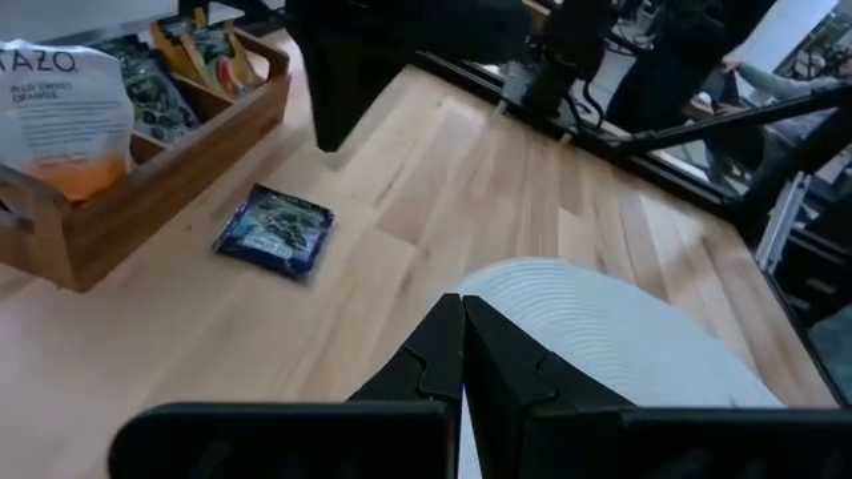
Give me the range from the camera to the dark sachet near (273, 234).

Roughly 30.1 centimeters from the viewpoint.

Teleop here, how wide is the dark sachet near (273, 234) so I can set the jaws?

Just about 6.4 centimeters.

